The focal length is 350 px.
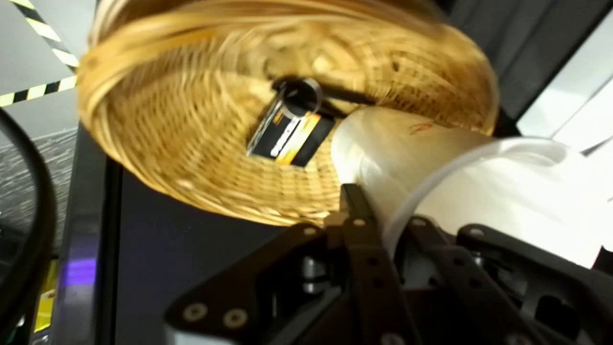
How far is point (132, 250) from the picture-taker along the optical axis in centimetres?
40.6

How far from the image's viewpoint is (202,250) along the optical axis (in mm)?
409

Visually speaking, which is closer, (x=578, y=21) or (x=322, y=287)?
(x=322, y=287)

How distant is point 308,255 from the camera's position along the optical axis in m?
0.111

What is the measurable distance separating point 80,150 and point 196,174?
0.335 metres

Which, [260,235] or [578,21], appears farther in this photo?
[260,235]

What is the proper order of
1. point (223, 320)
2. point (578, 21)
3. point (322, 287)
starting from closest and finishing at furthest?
point (223, 320) < point (322, 287) < point (578, 21)

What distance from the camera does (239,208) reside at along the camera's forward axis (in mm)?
263

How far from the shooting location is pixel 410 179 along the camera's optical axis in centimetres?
13.4

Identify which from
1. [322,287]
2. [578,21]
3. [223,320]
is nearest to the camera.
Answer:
[223,320]

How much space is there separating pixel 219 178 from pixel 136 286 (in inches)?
8.40

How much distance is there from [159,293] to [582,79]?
42.2 centimetres

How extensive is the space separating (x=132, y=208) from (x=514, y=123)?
424 mm

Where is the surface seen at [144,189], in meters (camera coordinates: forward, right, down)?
(0.450, -0.208, 0.022)

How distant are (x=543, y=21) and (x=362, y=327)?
0.853 ft

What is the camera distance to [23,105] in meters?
1.686

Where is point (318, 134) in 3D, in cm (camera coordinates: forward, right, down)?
(25.4, 0.8, -2.7)

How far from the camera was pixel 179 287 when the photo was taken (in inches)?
15.22

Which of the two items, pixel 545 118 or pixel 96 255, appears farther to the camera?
pixel 96 255

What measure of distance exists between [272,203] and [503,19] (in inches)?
8.55

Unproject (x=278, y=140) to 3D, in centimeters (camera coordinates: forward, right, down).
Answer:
(25.3, -2.1, -2.3)

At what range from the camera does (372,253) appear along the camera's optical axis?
0.102 metres

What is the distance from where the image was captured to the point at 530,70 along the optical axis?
264mm
